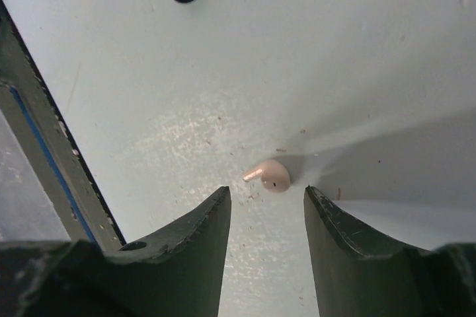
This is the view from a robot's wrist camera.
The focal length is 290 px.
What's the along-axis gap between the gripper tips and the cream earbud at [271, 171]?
1.4 centimeters
